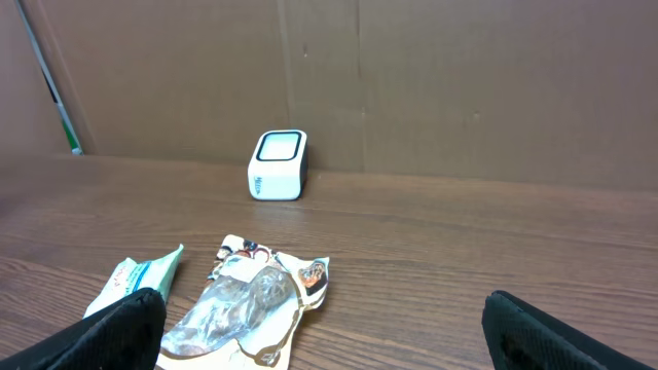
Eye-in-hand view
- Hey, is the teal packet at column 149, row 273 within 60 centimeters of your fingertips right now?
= yes
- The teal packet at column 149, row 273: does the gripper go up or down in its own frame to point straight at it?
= down
